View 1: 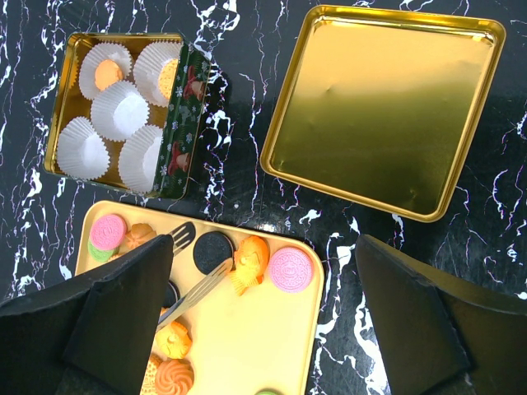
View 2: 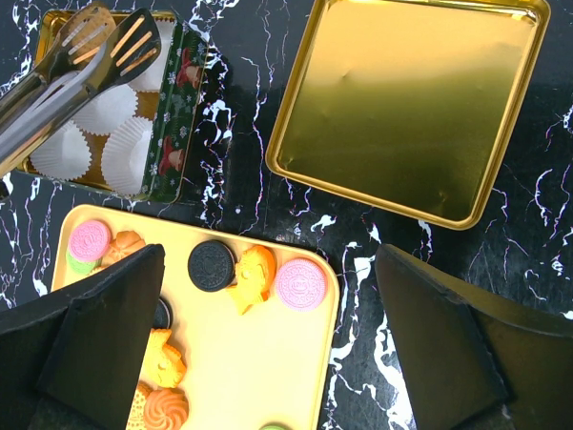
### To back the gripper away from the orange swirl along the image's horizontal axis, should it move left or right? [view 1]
right

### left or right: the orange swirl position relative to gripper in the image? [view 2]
left

